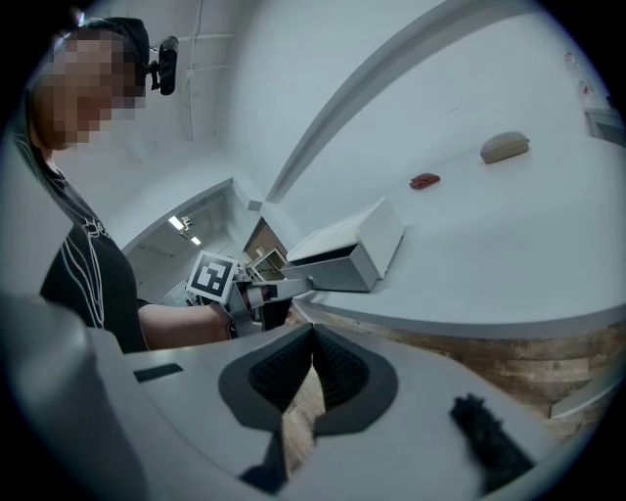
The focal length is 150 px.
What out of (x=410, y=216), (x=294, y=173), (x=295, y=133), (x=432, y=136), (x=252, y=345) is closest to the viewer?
(x=252, y=345)

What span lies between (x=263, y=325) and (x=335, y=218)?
1457mm

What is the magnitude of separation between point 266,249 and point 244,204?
1759mm

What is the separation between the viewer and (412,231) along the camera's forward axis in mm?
254

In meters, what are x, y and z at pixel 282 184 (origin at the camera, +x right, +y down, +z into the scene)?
(-0.405, -0.837, 1.777)

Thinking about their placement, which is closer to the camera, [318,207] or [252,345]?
[252,345]

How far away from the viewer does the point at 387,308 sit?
149mm

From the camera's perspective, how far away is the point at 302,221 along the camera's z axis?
6.581 feet

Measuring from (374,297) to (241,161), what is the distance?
238.8 centimetres

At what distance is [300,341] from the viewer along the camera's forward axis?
89 millimetres

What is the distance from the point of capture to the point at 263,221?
9.570 ft

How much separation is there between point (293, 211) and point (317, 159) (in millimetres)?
878

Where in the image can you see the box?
(353, 230)

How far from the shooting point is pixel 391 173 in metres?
0.915

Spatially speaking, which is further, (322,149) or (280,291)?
(322,149)

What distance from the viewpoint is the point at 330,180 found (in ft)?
4.276

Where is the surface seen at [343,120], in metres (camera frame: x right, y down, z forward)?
(0.222, -0.956, 0.879)

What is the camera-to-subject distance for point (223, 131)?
162.2cm
